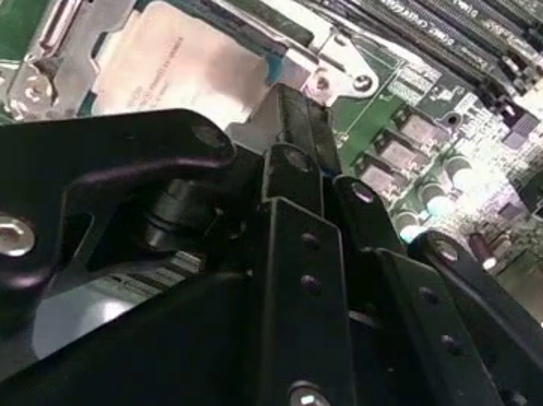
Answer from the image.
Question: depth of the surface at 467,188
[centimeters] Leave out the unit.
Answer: 19.6

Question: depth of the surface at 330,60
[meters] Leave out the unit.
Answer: 0.174

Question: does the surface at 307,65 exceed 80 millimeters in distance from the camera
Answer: Yes.

